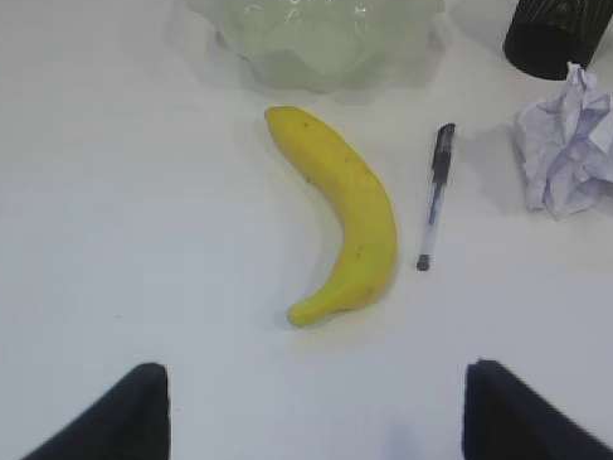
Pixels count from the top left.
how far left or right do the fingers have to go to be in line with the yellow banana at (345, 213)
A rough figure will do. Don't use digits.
Two centimetres right.
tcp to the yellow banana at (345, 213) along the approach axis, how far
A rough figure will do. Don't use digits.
Thirty centimetres.
